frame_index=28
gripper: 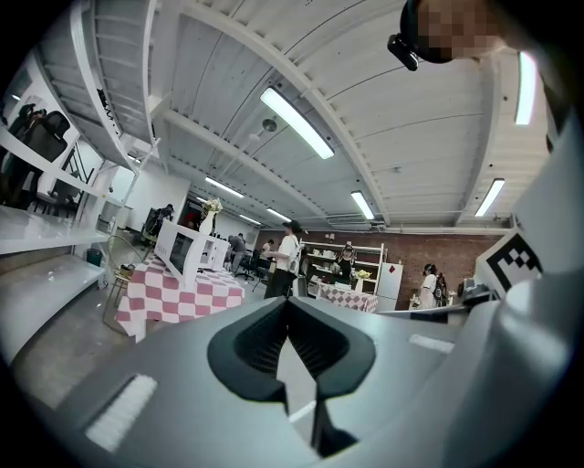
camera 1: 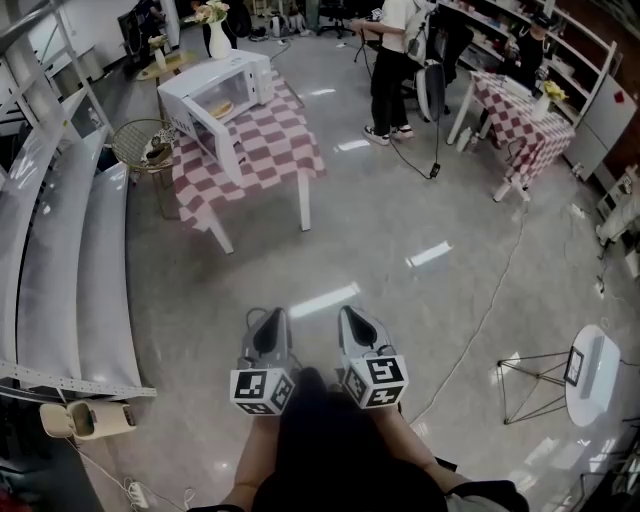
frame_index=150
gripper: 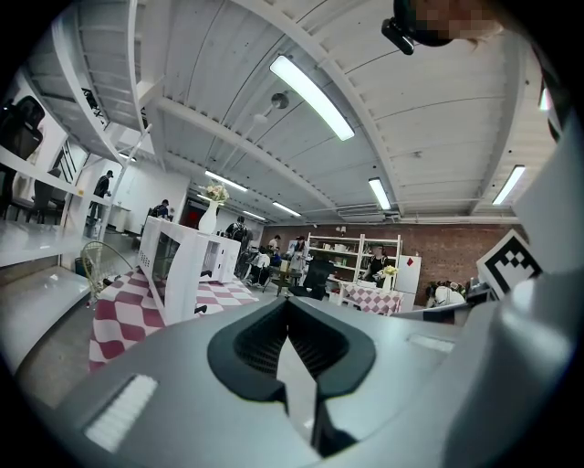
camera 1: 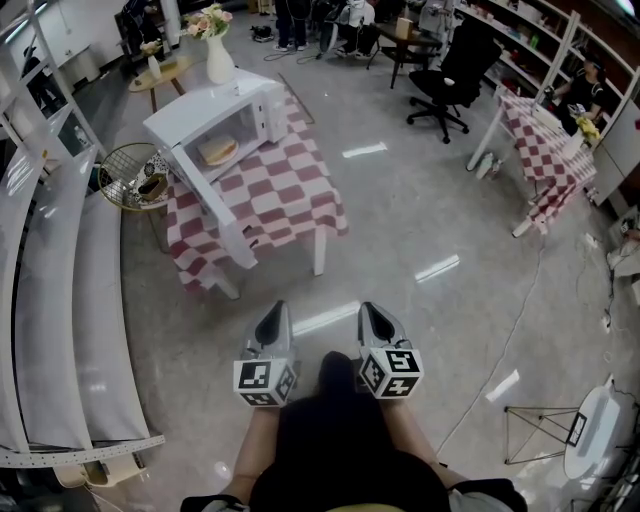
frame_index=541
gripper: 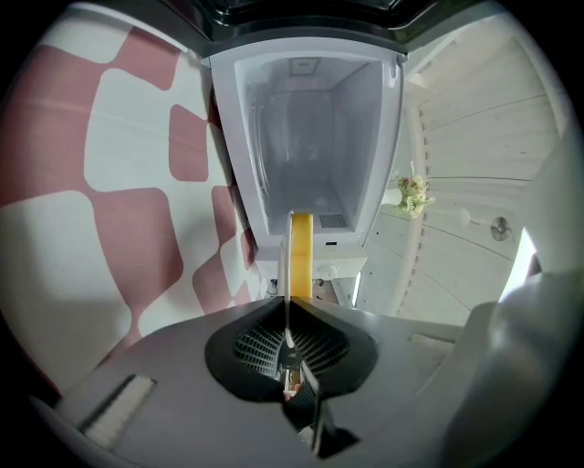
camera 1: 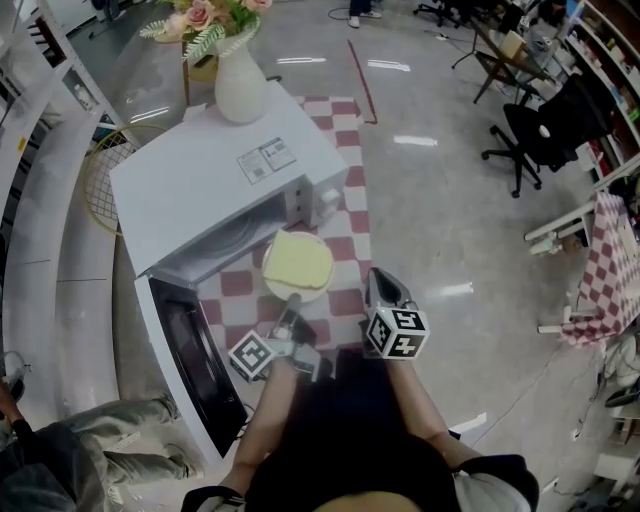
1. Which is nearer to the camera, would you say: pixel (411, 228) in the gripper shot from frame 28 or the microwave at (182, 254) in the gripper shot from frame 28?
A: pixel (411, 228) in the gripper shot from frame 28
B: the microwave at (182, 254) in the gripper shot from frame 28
B
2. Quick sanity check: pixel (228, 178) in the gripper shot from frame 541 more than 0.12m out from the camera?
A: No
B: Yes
B
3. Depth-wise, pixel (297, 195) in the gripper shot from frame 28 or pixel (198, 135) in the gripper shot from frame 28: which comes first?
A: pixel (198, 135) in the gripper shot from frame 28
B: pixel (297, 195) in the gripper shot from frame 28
A
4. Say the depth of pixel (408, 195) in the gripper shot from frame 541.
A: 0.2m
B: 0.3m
B
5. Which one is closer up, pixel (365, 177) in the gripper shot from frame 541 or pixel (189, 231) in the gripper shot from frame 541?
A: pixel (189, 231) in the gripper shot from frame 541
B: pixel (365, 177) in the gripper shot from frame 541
A
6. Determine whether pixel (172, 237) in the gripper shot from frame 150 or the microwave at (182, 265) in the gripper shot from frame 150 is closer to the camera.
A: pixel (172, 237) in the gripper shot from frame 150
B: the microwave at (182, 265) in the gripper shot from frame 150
B
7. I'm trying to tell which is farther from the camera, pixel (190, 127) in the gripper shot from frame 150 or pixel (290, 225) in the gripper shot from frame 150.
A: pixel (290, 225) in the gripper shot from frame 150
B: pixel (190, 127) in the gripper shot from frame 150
A
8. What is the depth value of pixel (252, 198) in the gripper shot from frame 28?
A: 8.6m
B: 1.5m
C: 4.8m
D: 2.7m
C
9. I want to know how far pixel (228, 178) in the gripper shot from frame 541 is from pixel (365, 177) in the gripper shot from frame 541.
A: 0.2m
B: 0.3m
A
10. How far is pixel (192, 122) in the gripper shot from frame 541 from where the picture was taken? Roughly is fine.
0.1m
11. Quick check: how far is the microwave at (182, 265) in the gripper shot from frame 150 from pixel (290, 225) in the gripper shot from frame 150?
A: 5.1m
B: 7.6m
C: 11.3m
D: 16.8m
A
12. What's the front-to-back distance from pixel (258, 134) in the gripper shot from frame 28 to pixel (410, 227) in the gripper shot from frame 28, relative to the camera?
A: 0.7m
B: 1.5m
B
